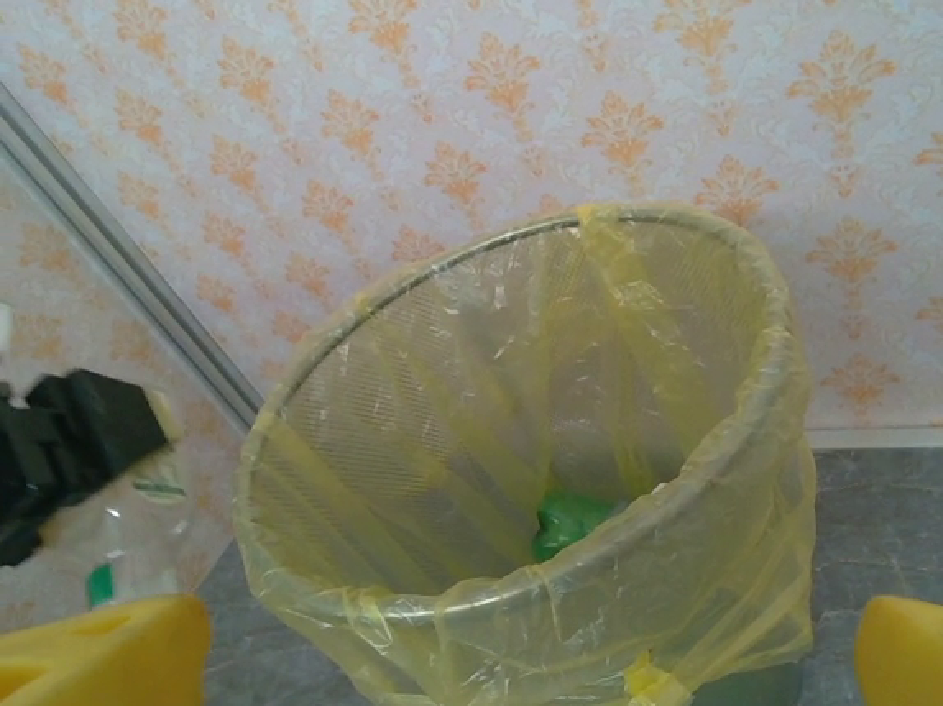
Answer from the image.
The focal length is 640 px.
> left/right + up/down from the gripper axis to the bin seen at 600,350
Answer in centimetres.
right 4.3; down 8.9
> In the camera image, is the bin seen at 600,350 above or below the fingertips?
above
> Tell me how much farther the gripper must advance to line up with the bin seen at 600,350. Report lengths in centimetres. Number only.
31.4
